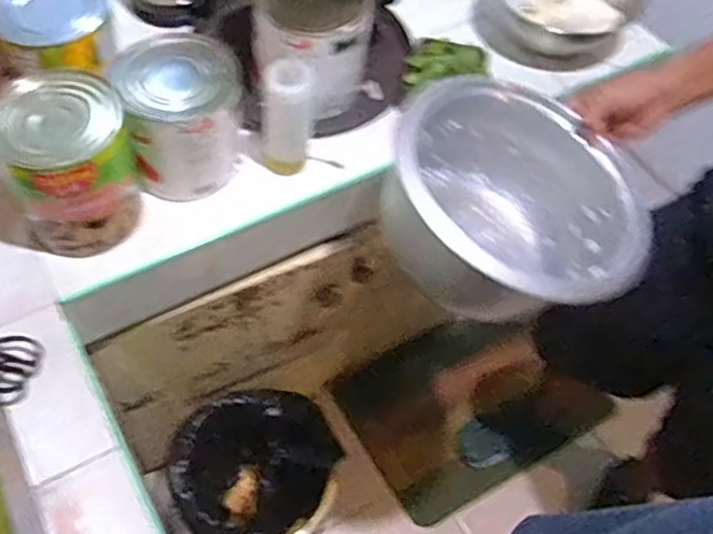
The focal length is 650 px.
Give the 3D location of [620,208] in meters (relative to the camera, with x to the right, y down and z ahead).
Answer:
(0.275, -0.063, 0.768)

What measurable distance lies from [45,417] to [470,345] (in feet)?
3.597

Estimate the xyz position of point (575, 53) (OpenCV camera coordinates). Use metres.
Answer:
(0.313, -0.317, 1.044)

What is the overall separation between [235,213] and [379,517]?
3.077 ft

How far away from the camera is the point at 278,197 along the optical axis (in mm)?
897

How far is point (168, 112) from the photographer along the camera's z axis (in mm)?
741

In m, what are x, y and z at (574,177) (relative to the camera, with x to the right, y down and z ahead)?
(0.243, -0.104, 0.816)

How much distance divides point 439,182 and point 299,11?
12.67 inches

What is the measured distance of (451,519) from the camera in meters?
1.574

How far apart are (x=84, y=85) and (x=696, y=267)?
0.740m

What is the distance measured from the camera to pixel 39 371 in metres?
0.674

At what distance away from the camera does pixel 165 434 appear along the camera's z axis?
1.170 metres

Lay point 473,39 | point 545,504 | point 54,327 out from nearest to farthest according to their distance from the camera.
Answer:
point 54,327 → point 473,39 → point 545,504

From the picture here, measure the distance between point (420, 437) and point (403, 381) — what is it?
5.38 inches

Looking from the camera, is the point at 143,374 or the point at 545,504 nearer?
the point at 143,374

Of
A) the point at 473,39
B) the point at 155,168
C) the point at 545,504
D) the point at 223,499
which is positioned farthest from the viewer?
the point at 545,504

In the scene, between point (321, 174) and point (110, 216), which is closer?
point (110, 216)

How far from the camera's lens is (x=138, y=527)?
0.622 metres

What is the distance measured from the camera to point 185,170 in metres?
0.797

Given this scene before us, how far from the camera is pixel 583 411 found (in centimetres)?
154.2

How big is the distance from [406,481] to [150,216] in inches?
39.49

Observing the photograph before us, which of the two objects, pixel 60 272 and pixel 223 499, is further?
pixel 223 499

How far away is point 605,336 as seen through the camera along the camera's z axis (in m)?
1.116
